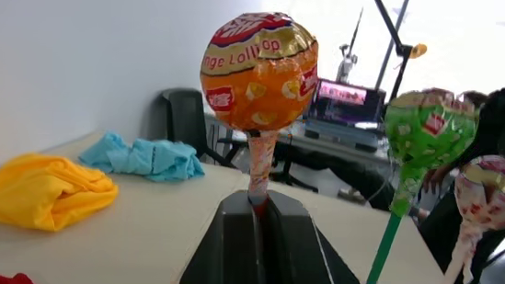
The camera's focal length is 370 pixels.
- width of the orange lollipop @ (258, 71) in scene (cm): 3.1
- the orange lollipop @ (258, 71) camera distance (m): 0.091
